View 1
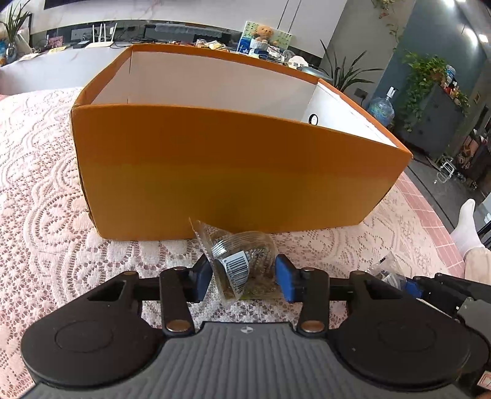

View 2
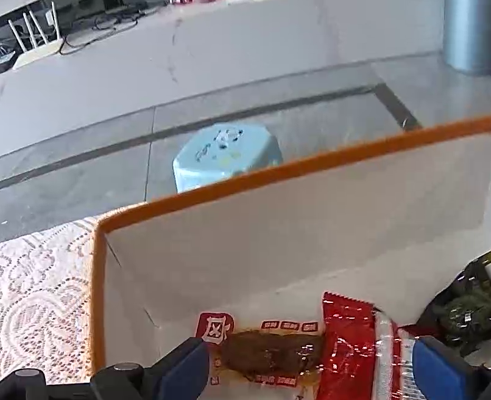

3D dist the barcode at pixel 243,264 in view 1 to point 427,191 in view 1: 224.1 cm
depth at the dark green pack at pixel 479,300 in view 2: 26.6 cm
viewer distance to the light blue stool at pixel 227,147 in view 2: 102.2 cm
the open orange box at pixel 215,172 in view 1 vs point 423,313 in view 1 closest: Point 423,313 in view 1
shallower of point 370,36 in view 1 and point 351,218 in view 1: Point 351,218 in view 1
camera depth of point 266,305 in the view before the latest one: 16.7 cm
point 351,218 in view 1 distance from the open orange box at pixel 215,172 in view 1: 18.1 cm
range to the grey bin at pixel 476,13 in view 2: 129.0 cm
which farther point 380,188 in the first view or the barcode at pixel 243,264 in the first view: Point 380,188 in the first view
